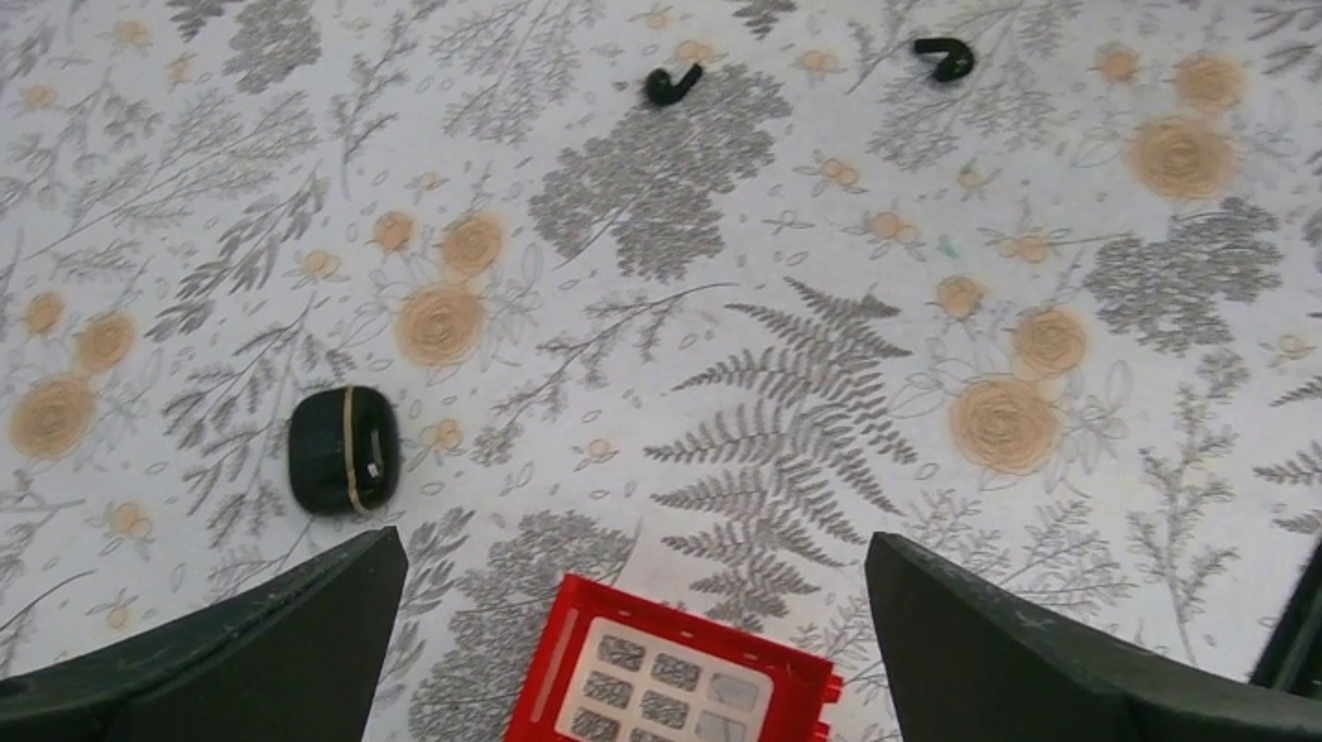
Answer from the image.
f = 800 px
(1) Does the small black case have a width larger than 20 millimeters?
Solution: yep
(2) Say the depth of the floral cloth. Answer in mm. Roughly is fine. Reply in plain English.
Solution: Estimated at 324 millimeters.
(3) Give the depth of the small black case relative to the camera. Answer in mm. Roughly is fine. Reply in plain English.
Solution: The small black case sits about 309 millimeters away.
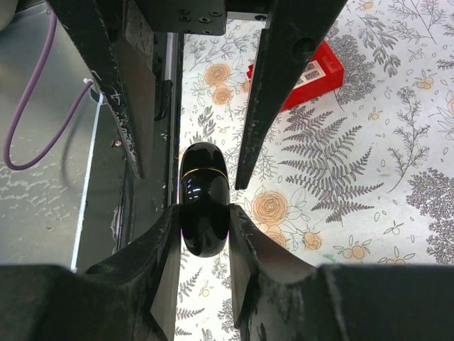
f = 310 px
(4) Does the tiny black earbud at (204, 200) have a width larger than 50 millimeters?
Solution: nope
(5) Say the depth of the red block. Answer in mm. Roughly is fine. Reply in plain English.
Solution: Estimated at 357 millimeters.
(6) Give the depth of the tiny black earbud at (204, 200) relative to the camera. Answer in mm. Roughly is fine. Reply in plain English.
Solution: The tiny black earbud at (204, 200) sits about 128 millimeters away.
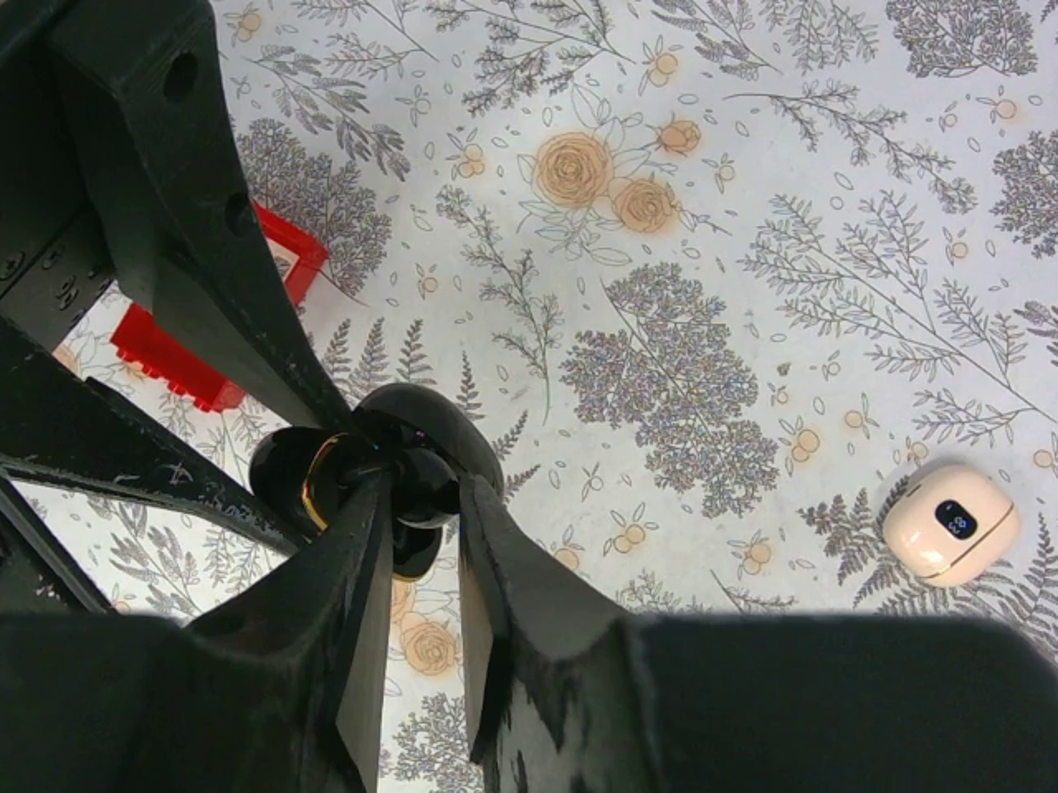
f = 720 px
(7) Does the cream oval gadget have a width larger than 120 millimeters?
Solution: nope
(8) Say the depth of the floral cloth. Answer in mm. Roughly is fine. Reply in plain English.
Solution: Estimated at 357 millimeters.
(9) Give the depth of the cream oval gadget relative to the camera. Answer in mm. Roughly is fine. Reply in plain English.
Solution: The cream oval gadget sits about 321 millimeters away.
